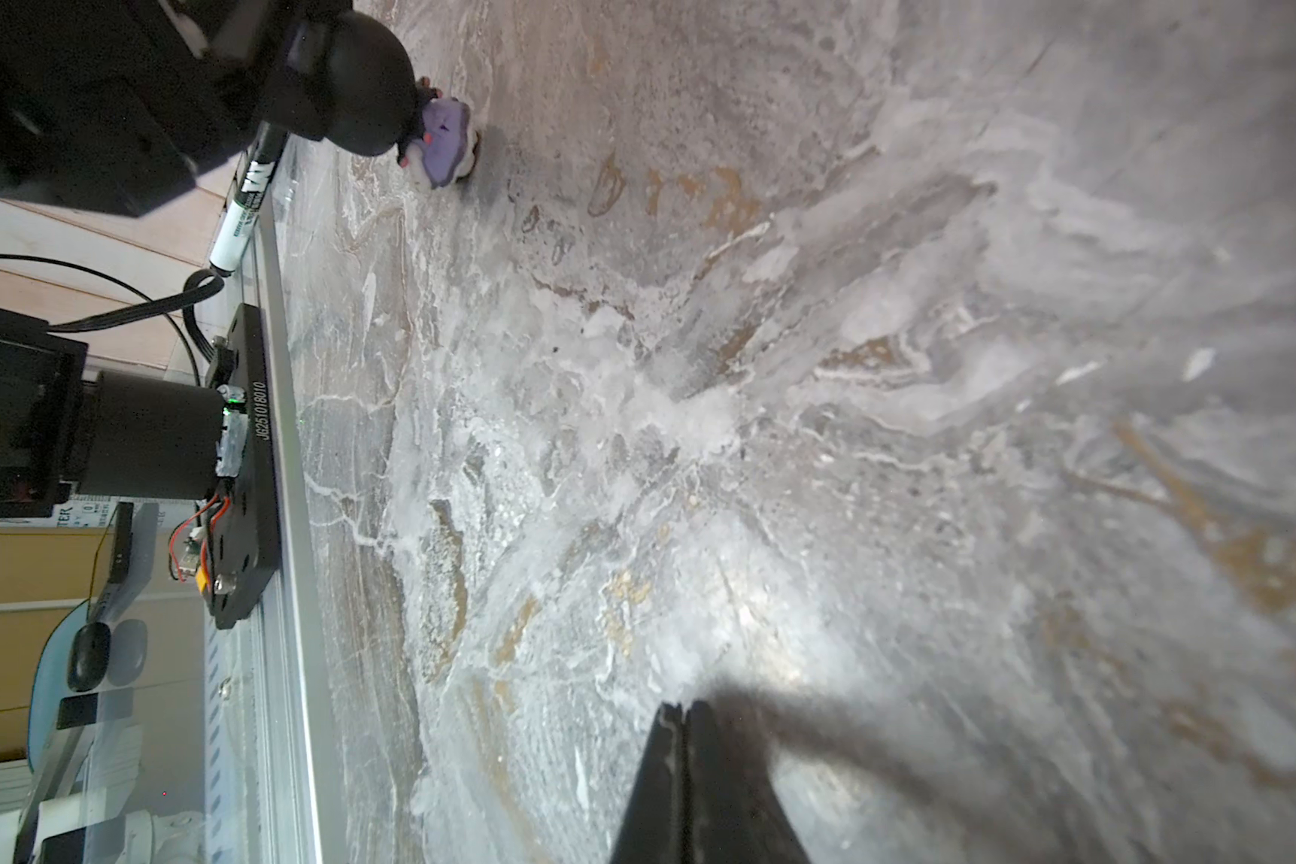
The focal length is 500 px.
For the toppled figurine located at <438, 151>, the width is 2.5 centimetres.
